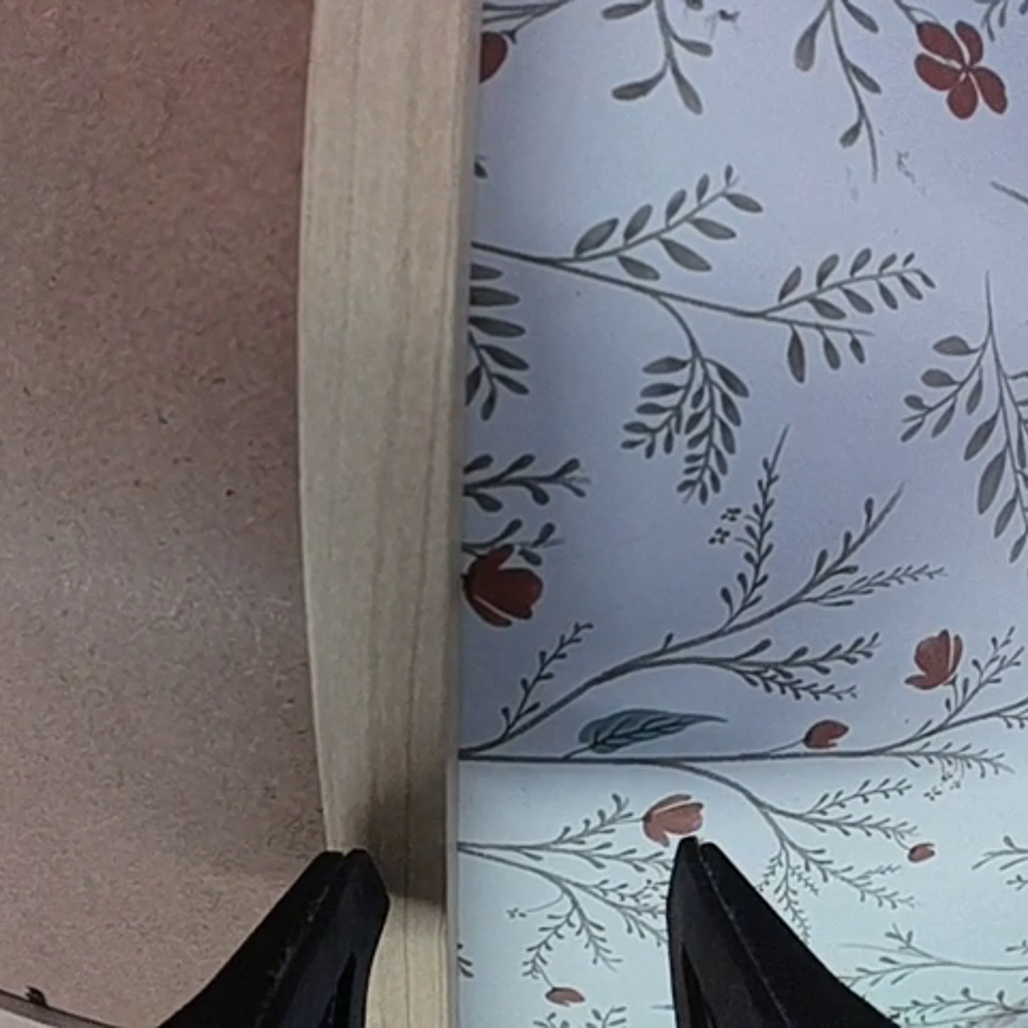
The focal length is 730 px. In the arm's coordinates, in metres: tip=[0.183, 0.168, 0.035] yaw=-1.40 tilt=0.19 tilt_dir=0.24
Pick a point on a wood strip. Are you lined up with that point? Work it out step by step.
Wood strip: at (390, 76)
Where the gripper would land: (517, 768)
Error right in the image ≈ -0.013 m
Error up in the image ≈ 0.106 m
Image right, in the arm's axes = (cos(yaw), sin(yaw)) = (cos(-1.40), sin(-1.40)) = (0.170, -0.985)
Image up, in the arm's axes = (-sin(yaw), cos(yaw)) = (0.985, 0.170)
Move = error right × image right + error up × image up = -0.013 × (0.170, -0.985) + 0.106 × (0.985, 0.170) = (0.102, 0.031) m
Target = tip + move = (0.183, 0.168) + (0.102, 0.031) = (0.285, 0.199) m
Length of the move = √(0.102² + 0.031²) = 0.107 m
Lined up (within 0.02 m)? 0.107 ≥ 0.02, so no
